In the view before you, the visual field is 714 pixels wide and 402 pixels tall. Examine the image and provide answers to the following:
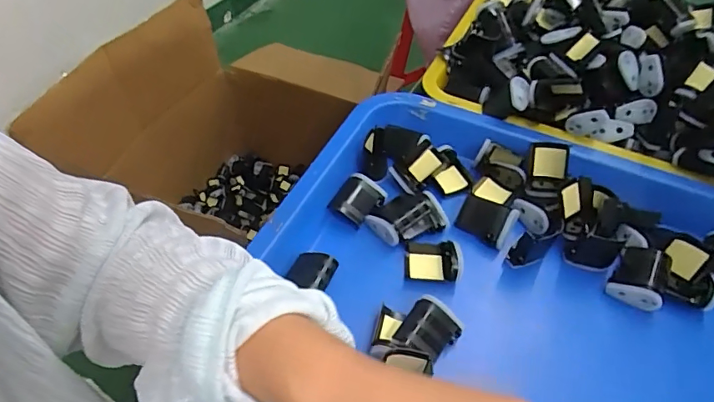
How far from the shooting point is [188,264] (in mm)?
257

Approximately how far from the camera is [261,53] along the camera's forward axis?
1.356 metres

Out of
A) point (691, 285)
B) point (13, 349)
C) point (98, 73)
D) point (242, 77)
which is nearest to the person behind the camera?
point (13, 349)

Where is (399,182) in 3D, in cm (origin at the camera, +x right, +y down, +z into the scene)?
(3.6, -1.6, 41.3)

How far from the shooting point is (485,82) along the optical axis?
461 millimetres

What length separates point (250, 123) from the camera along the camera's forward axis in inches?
47.49

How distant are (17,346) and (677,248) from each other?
1.388 ft

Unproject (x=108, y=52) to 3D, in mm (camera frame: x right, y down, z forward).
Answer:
(-423, -252, 814)

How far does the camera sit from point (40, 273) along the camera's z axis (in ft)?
0.809

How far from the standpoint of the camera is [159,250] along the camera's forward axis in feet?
0.877

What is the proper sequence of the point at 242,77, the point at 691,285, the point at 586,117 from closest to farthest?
the point at 691,285, the point at 586,117, the point at 242,77

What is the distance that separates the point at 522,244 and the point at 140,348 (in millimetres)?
264

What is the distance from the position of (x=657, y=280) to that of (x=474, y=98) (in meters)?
0.220

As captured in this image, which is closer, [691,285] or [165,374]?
[165,374]

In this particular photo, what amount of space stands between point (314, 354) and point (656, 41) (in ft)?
1.459

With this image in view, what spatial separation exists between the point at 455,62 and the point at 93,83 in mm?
666

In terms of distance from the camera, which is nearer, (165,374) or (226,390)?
(226,390)

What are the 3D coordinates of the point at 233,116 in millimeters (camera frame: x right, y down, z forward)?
(-313, -214, 1210)

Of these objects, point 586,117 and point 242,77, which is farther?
point 242,77

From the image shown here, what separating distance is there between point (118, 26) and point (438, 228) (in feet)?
5.798

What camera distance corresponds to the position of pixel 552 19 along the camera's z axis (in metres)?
0.493

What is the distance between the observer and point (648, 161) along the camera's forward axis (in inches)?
16.23

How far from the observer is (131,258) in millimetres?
264
